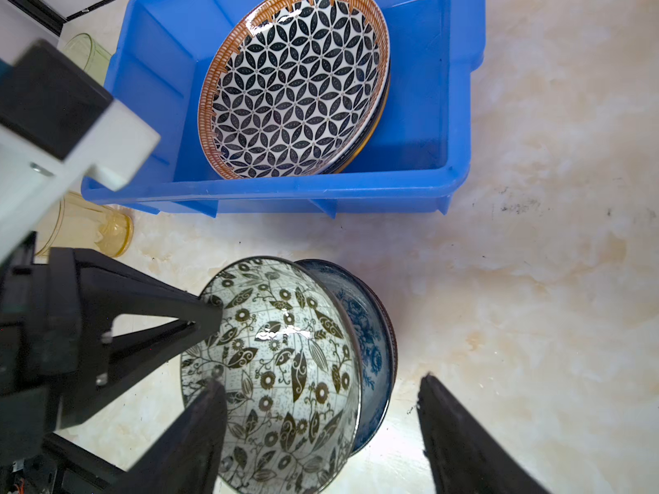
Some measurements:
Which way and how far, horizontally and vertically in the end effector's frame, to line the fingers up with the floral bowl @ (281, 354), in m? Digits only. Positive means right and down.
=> [-0.025, 0.065]
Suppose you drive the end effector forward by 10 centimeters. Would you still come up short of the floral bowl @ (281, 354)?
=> No
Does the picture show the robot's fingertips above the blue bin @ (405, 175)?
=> No
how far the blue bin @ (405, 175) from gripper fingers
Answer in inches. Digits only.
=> 4.7
